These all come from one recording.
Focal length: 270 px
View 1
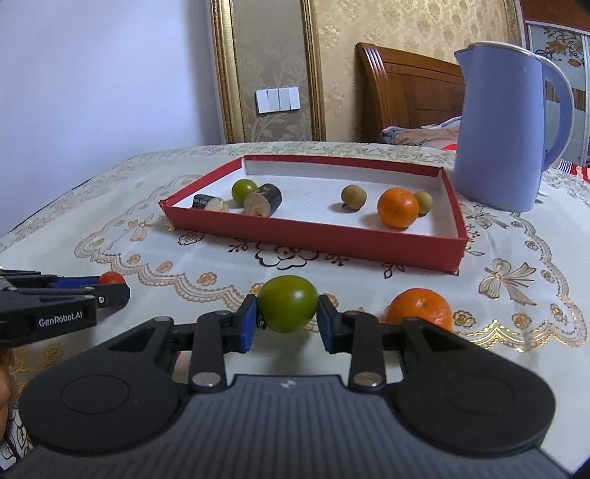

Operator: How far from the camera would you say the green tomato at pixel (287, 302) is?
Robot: 13.2 cm.
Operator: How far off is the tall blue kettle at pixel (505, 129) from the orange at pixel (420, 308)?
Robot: 30.1 cm.
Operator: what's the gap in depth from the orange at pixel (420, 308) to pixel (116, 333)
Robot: 3.5 cm.
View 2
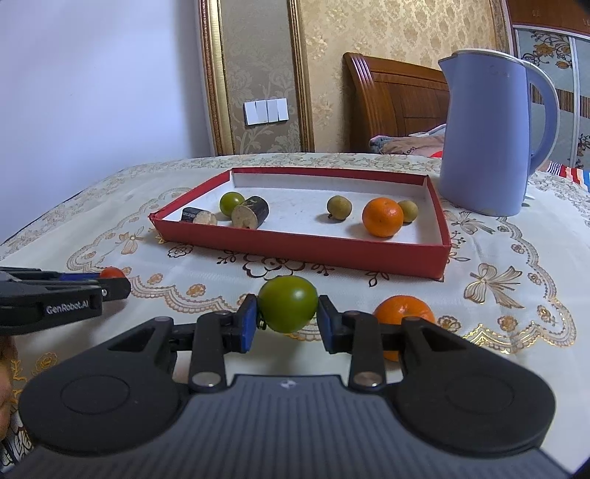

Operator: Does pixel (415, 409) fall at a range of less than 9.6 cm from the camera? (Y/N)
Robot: Y.
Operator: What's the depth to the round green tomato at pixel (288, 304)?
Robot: 13.2 cm.
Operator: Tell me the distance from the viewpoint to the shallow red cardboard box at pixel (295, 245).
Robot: 25.1 cm.
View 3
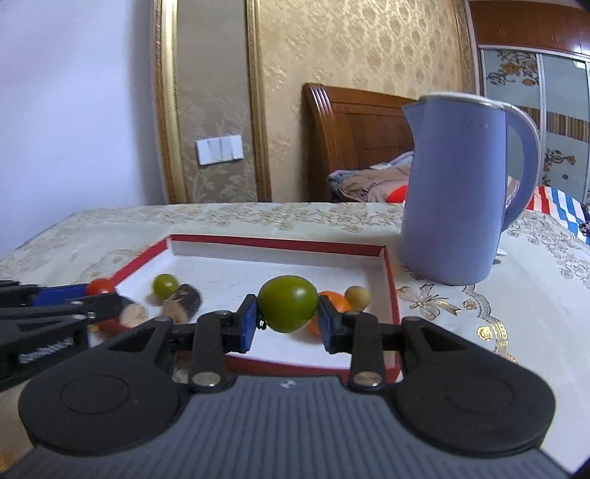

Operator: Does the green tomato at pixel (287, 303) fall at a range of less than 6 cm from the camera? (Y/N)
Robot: N.
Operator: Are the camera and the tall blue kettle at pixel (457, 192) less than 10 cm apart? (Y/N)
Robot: N.
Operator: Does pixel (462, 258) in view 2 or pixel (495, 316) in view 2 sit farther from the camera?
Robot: Pixel (462, 258) in view 2.
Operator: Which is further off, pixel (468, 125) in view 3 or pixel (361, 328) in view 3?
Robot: Pixel (468, 125) in view 3.
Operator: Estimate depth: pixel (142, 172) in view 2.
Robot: 70.1 cm.
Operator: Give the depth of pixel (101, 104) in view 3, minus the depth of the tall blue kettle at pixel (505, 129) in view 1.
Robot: 48.6 cm.
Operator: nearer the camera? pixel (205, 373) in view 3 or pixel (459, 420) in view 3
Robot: Pixel (459, 420) in view 3.
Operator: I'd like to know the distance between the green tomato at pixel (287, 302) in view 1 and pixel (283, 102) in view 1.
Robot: 101.4 cm.
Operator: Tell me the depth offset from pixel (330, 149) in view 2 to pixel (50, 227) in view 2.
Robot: -80.9 cm.
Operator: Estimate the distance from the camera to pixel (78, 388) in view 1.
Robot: 4.2 cm.
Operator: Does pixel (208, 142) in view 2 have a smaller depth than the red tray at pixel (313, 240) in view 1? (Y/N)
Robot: N.
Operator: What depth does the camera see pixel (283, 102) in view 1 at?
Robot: 98.8 cm.
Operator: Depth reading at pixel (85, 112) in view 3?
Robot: 71.8 cm.
